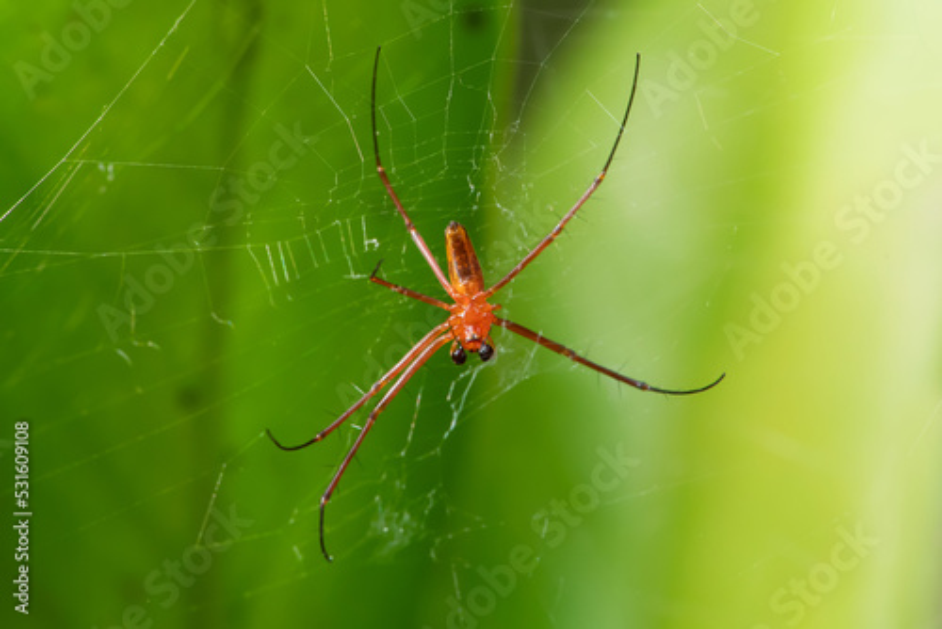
Query: i need the depth for the spider at (462, 307)
A. 10.2 centimetres
B. 4.9 centimetres
C. 2.3 centimetres
D. 1.1 centimetres
Result: B
Query: Tell me the distance from the viewpoint to the spot at pixel (835, 292).
A. 2.6 centimetres
B. 6.9 centimetres
C. 4.2 centimetres
Result: C
Query: I'd like the distance from the camera to the spot at pixel (558, 31).
A. 2.5 centimetres
B. 4.2 centimetres
Result: B
Query: the depth at the spot at pixel (434, 501)?
A. 8.6 centimetres
B. 17.4 centimetres
C. 4.2 centimetres
D. 2.1 centimetres
Result: C
Query: How far off is the spot at pixel (878, 189) from whoever took this picture?
A. 6.3 centimetres
B. 4.1 centimetres
C. 9.5 centimetres
Result: B
Query: Tell me how far it is between the spider at (462, 307) and the spot at pixel (835, 292).
Result: 1.5 centimetres.
Query: how far apart the spot at pixel (878, 189) and the spot at pixel (558, 31)
A. 2.6 centimetres
B. 1.2 centimetres
Result: B
